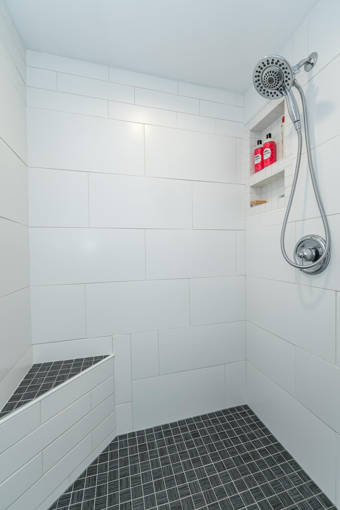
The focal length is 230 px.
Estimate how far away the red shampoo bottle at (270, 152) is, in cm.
127.5
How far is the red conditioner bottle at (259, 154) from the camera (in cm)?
134.2
